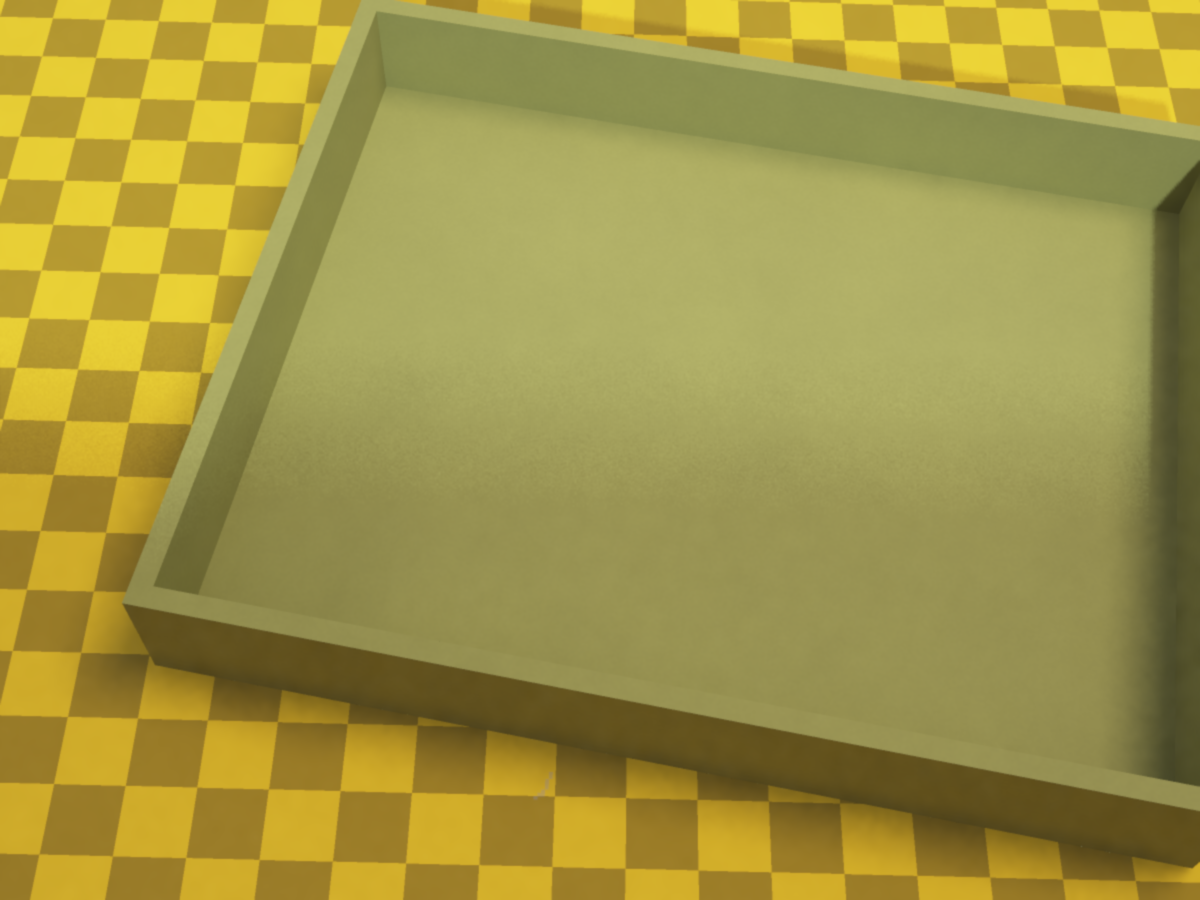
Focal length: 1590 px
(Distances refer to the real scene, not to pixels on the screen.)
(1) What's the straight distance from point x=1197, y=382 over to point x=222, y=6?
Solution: They're about 237 mm apart.
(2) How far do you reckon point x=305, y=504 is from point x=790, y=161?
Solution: 133 mm
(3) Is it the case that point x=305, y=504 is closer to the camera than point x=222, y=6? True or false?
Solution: True.
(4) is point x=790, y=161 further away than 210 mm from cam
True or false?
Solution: True.
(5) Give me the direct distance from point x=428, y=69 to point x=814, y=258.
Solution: Roughly 96 mm.
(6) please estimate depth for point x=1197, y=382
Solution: About 309 mm.
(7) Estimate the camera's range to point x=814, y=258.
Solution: I'd say 338 mm.
